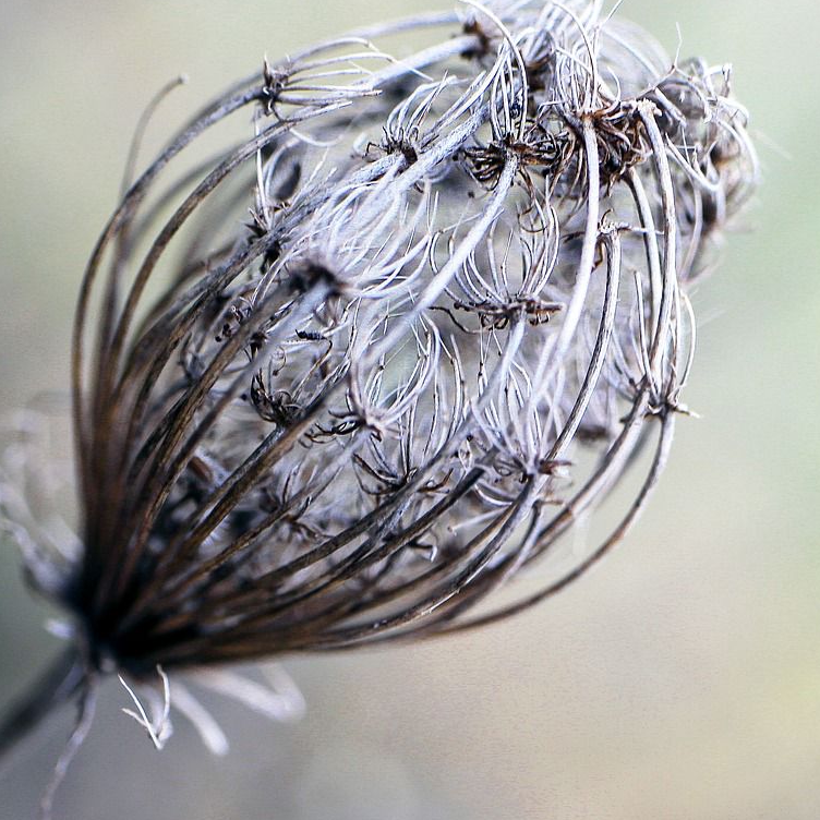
Query: What's the distance from my viewpoint to the seed pod seen at x=388, y=333?
(a) 19.5 cm (b) 34.2 cm (c) 11.2 cm (d) 6.4 cm
Result: d
Query: Could you check if the spot at x=479, y=176 is closer to the camera than 2.9 cm?
(a) No (b) Yes
Result: a
Query: Depth of the spot at x=570, y=189 from the viewer?
(a) 6.3 cm (b) 11.4 cm (c) 3.5 cm
Result: a
